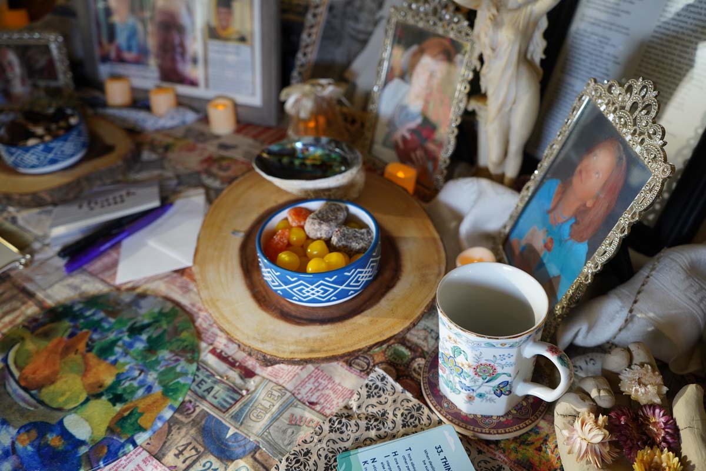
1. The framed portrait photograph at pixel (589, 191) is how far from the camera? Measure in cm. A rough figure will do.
58 centimetres
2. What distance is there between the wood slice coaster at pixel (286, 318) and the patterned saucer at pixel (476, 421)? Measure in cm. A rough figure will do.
18 centimetres
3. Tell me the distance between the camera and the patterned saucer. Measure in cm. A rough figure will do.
55 centimetres
